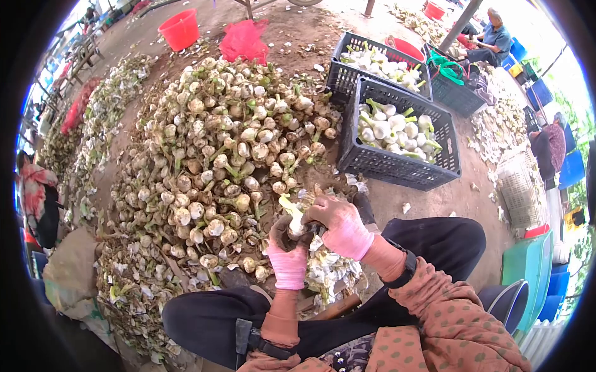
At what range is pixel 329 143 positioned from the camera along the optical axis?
0.768 meters

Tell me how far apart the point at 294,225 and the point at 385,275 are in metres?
0.188

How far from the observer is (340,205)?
1.013 ft

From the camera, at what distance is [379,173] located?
692mm

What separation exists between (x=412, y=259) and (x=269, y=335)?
0.277 m

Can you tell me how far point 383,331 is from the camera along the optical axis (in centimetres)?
21.9

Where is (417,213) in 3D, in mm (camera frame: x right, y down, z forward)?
(502, 121, 698)

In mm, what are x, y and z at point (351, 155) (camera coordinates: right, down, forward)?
(169, -96, 595)

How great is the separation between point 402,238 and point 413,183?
336mm

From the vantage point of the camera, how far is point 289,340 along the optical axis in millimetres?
251

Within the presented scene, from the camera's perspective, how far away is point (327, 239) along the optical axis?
302 mm

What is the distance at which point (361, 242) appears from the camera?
0.285 meters

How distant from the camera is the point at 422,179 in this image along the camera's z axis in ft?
2.084

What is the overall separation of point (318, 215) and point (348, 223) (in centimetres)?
4.8

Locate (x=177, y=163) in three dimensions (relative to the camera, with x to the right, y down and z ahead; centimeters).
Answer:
(-45.0, -8.0, 61.6)

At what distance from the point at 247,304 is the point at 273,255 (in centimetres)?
21.1

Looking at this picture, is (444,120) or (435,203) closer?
(444,120)

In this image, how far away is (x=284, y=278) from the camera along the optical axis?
0.313 meters

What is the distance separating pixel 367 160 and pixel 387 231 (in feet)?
0.791

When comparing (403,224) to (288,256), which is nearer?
(288,256)

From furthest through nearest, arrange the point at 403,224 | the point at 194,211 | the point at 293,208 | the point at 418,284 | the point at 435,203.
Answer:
the point at 435,203 > the point at 194,211 > the point at 403,224 > the point at 293,208 > the point at 418,284

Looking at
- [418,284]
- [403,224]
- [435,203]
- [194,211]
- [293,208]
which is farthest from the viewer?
[435,203]

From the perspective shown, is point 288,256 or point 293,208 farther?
point 293,208
